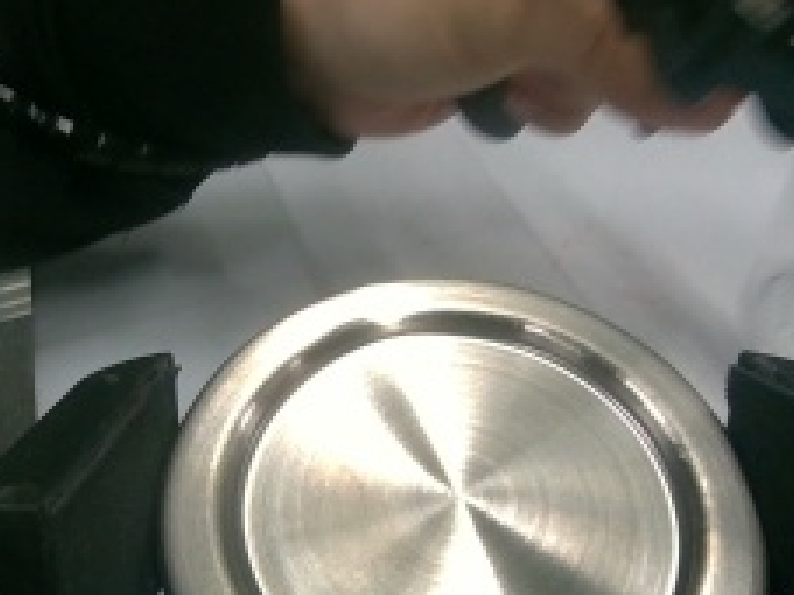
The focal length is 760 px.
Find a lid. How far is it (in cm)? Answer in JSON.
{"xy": [456, 523], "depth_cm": 7.9}
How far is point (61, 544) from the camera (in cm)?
6.3
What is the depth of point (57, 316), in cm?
29.0
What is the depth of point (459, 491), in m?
0.081
